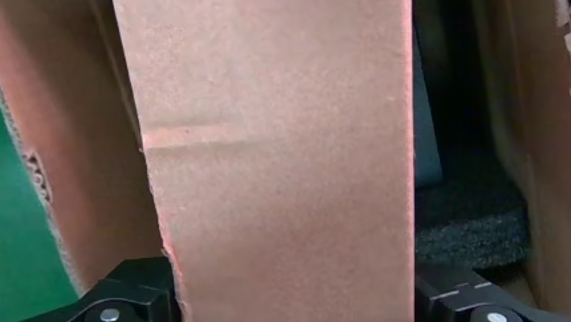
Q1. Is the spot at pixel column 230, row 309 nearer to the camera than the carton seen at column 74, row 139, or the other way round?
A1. the spot at pixel column 230, row 309

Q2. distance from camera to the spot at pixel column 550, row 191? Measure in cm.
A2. around 37.5 centimetres

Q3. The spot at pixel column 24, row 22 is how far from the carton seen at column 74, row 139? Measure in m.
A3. around 0.078 metres

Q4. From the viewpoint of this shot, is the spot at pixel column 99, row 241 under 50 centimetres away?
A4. yes

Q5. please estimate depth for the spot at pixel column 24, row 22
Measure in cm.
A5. around 35.6 centimetres

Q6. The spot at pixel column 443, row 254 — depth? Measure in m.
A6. around 0.459 metres

